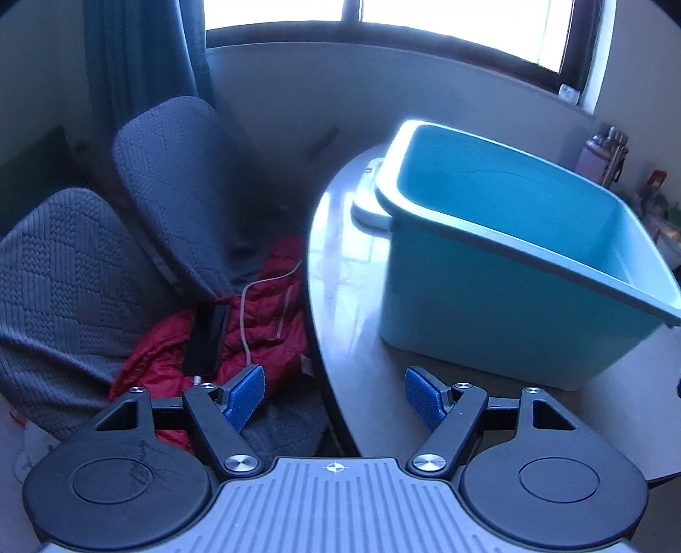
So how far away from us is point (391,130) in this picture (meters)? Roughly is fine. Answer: Somewhere near 0.80 m.
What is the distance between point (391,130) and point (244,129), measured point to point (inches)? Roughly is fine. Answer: ~18 in
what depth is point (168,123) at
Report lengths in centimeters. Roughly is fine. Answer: Roughly 55 cm.
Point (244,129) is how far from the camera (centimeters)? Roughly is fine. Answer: 87 cm or so.
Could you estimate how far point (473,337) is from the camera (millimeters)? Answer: 270 mm.
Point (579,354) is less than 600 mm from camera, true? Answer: yes
